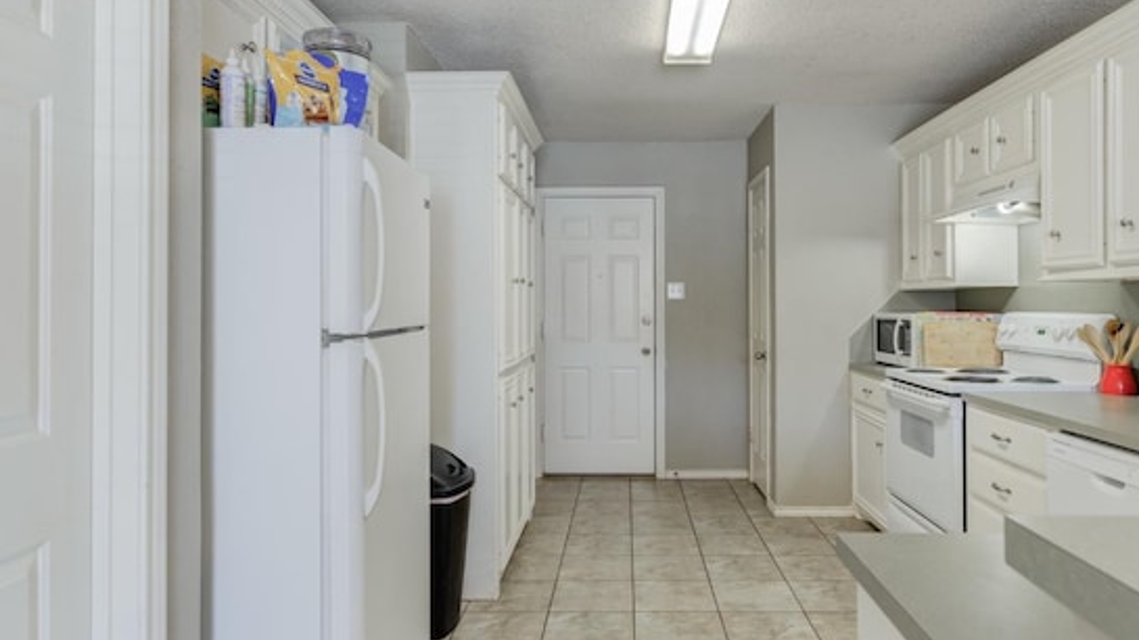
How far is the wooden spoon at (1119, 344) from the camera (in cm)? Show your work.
Opposite edges: (1123, 321), (1115, 361)
Real size across the line of sight ~ 15.8 cm
Apparent size = sqrt((1123 - 1115)**2 + (361 - 321)**2) = 41 px
Focal length ~ 660 px
Depth = focal length * real size / apparent size = 660 * 15.8 / 41 = 254.3 cm
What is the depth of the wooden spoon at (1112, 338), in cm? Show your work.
Opposite edges: (1117, 317), (1108, 361)
Real size across the line of sight ~ 17.6 cm
Apparent size = sqrt((1117 - 1108)**2 + (361 - 317)**2) = 45 px
Depth = focal length * real size / apparent size = 660 * 17.6 / 45 = 258.1 cm
